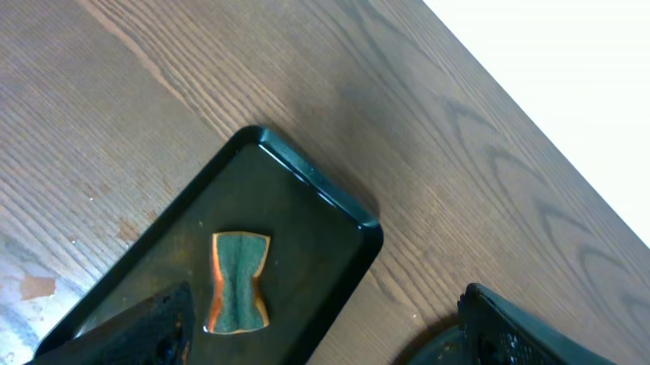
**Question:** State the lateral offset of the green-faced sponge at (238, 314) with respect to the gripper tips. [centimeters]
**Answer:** left by 8 centimeters

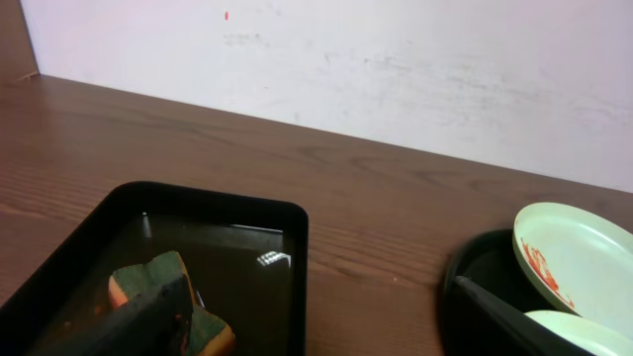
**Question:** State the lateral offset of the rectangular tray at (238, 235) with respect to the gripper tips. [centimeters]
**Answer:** left by 8 centimeters

